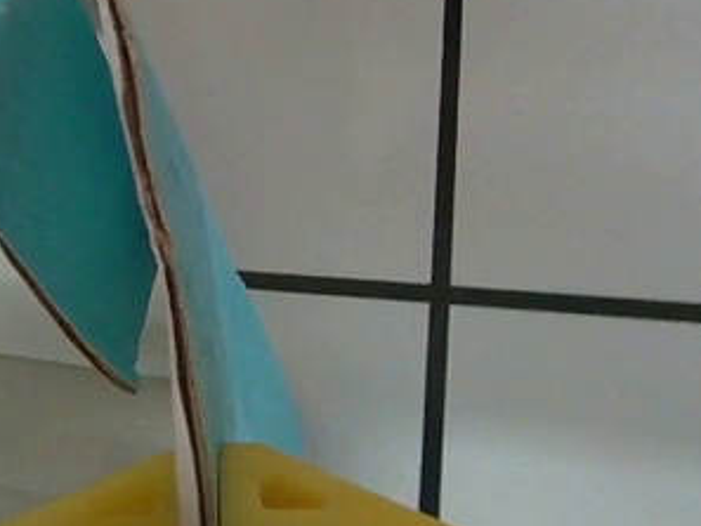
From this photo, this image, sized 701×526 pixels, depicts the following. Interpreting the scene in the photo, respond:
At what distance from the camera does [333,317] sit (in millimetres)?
195

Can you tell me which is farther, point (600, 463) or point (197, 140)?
point (197, 140)

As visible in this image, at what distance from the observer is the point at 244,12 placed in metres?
0.214

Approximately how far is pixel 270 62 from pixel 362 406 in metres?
0.079

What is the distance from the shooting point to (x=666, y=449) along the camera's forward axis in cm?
18.4

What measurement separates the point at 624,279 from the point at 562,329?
1.5cm

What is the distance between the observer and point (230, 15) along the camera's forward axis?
21.5 centimetres

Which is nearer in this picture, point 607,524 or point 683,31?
point 607,524

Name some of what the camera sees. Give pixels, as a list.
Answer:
- upright teal-and-white side wall (185, 296)

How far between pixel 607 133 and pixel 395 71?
0.148 ft

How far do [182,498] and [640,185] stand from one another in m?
0.141

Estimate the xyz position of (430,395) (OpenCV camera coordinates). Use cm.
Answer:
(1.5, 2.5, 18.9)

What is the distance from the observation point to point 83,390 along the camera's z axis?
0.195m

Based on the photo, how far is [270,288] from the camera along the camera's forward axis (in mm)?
197

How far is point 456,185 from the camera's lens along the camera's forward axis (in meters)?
0.199

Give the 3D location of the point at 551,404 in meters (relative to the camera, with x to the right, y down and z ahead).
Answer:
(0.037, 0.026, 0.187)

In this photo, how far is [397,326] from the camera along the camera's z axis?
0.635 ft
